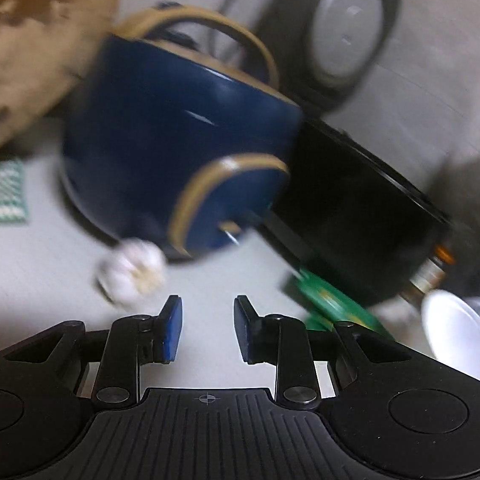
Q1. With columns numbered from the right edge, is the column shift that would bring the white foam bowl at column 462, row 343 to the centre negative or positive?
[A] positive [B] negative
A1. [A]

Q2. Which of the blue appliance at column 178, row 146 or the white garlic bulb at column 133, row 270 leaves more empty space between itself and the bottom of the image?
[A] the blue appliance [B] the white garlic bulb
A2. [A]

